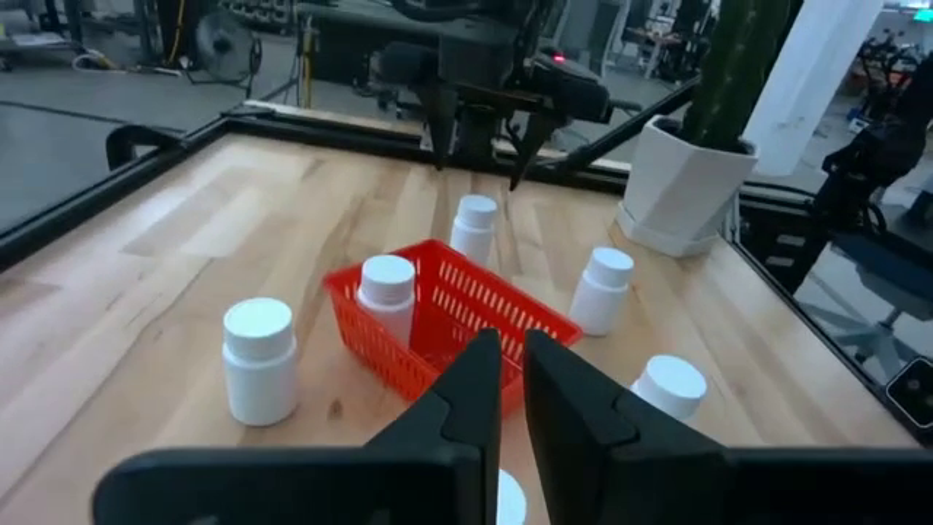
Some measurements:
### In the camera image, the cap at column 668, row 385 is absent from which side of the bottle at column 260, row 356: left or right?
left

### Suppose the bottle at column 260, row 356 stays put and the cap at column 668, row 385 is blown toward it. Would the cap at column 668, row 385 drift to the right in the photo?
no

